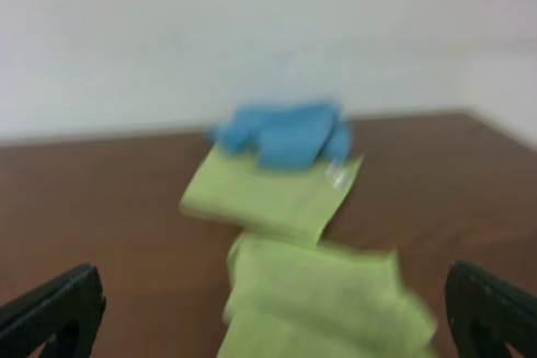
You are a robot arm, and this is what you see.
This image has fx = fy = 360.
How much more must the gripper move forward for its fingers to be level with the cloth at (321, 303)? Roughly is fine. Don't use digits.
fourteen centimetres
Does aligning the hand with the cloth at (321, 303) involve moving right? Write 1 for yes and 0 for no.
1
